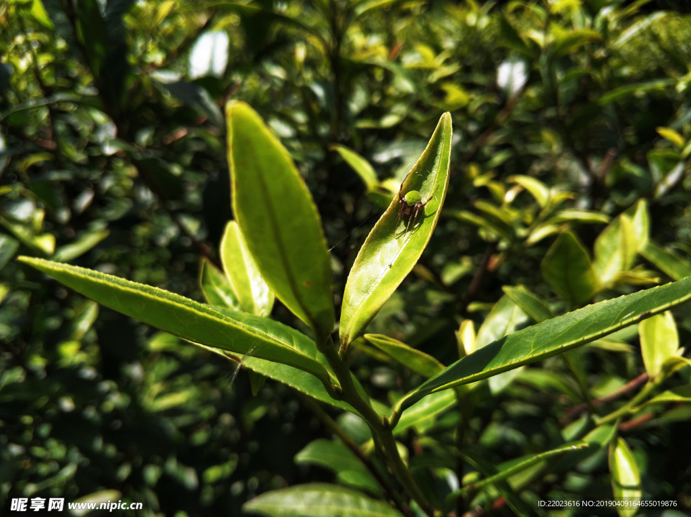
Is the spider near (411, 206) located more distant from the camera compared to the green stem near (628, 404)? No.
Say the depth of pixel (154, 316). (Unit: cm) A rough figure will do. 7 centimetres.
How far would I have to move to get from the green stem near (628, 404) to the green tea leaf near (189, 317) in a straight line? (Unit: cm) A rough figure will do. 11 centimetres.
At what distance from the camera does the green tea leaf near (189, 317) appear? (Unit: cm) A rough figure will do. 7 centimetres.
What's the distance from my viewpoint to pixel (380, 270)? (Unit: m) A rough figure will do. 0.08 metres.
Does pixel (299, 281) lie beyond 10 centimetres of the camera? No.
